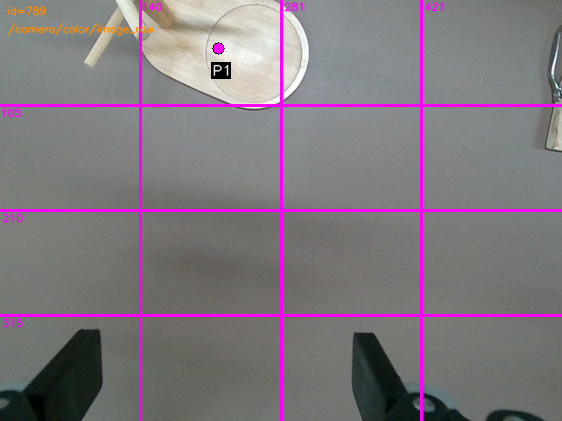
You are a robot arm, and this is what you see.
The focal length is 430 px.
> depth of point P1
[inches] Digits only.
20.9
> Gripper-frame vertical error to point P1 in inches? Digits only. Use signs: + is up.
+7.5
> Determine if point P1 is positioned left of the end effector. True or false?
true
